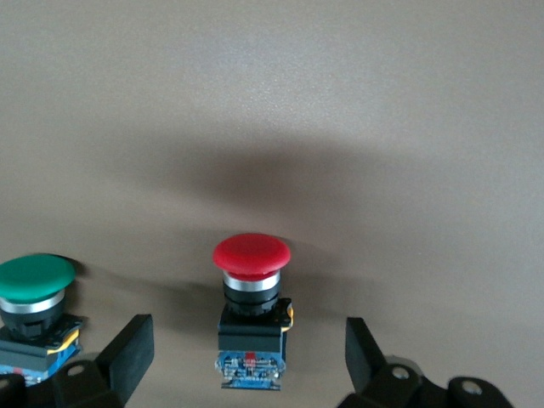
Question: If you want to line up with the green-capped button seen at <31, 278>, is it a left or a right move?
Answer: Easy: left.

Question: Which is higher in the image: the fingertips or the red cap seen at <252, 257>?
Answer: In the image, the red cap seen at <252, 257> appears higher than the fingertips.

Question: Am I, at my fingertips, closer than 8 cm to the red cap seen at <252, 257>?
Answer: Yes.

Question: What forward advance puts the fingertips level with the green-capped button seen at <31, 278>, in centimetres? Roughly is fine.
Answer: 1 cm from the fingertips.

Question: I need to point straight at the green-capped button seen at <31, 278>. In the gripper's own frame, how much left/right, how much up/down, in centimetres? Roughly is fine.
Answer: The gripper should go 12 cm left and 2 cm up.

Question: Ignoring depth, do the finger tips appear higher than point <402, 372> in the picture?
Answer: Yes.

